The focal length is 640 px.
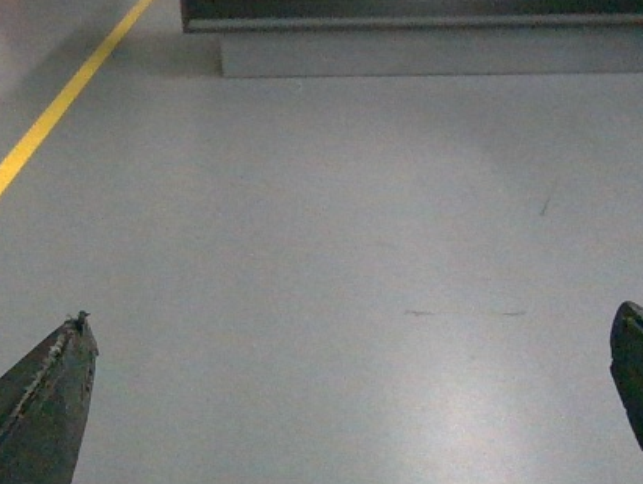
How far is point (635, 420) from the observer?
0.10 m

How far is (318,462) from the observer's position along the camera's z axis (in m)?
0.76

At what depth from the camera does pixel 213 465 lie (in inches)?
29.71

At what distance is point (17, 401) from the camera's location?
0.08m

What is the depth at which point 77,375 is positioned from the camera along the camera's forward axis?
0.305 ft

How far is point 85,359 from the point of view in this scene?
97 mm

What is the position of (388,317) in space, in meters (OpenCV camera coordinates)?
(0.099, 0.111, 0.957)

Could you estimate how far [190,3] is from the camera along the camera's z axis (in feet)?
5.47

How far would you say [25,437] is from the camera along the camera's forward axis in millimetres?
78

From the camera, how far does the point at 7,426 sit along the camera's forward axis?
0.246 ft
